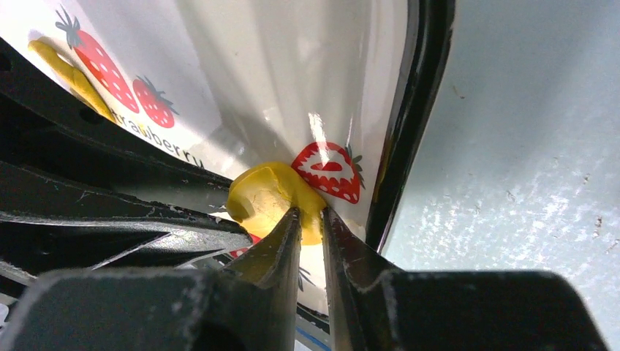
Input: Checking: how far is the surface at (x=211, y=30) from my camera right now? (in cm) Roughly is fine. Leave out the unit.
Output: 11
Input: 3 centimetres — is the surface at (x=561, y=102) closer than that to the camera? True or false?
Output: False.
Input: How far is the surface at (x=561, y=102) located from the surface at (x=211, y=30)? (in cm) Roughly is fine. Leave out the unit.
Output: 11
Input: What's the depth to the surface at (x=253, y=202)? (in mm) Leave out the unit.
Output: 146
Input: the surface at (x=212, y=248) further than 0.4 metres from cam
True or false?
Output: False.
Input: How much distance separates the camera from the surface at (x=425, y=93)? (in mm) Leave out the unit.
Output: 81
